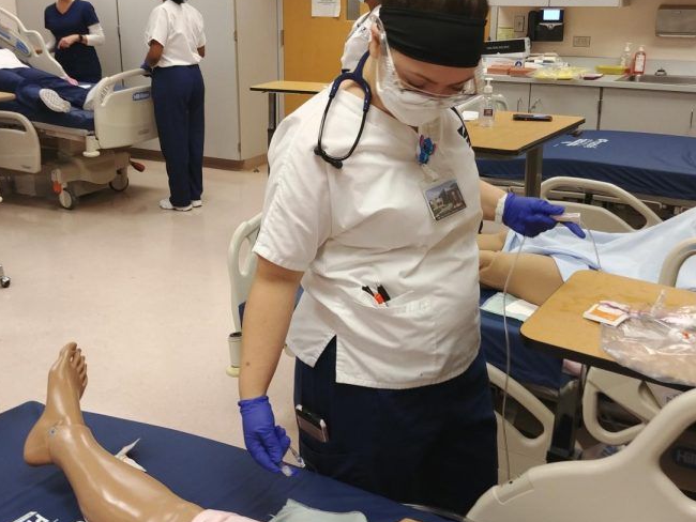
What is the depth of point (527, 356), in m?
2.221
